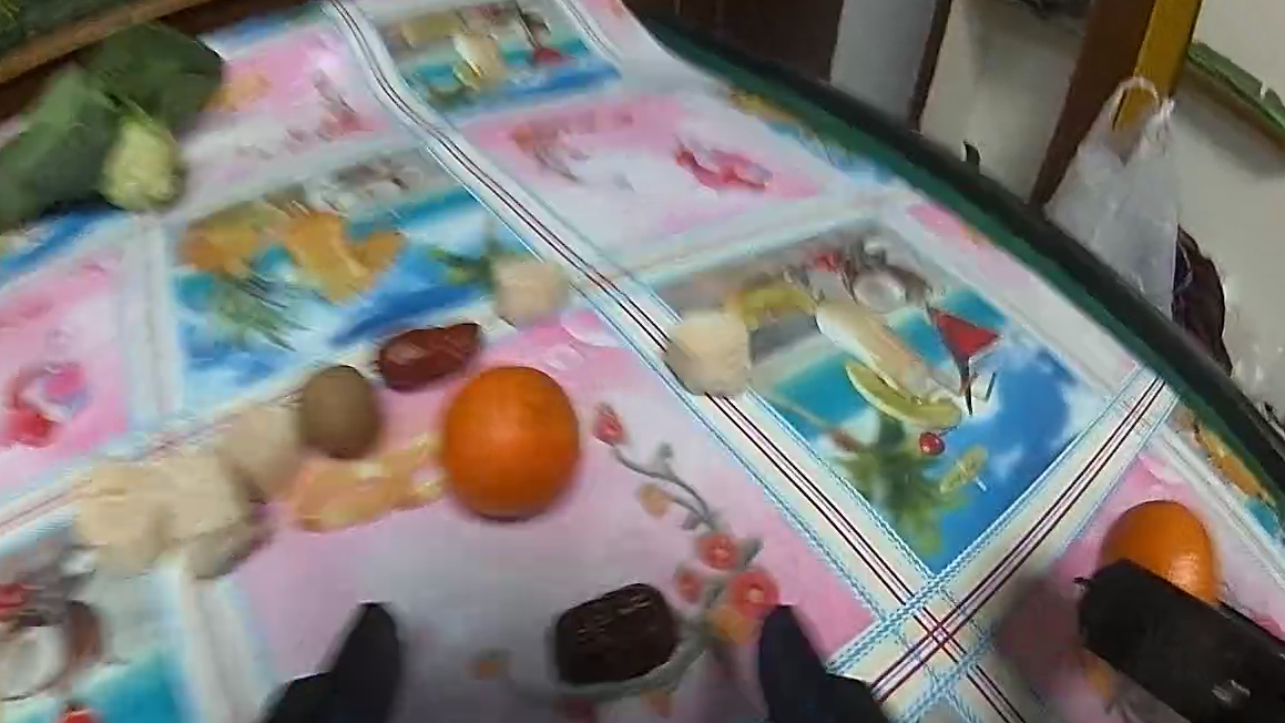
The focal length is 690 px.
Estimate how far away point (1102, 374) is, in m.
0.197
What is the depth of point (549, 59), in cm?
35.6
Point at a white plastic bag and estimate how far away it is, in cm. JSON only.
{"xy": [1124, 186], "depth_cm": 61.8}
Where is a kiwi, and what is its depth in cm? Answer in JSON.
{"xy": [339, 409], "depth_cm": 15.0}
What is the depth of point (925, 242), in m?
0.245
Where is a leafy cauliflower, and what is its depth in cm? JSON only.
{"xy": [94, 136], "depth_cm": 21.6}
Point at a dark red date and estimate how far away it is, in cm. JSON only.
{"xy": [615, 632], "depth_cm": 12.1}
